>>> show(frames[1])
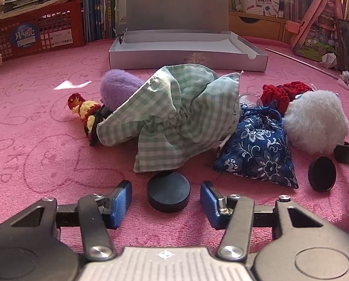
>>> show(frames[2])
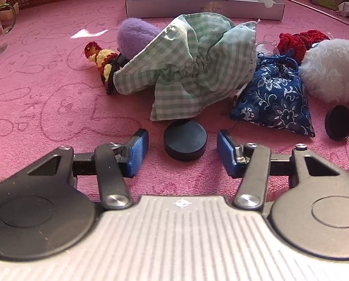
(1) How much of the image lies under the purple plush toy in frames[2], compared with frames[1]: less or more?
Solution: more
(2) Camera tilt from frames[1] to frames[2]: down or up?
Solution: down
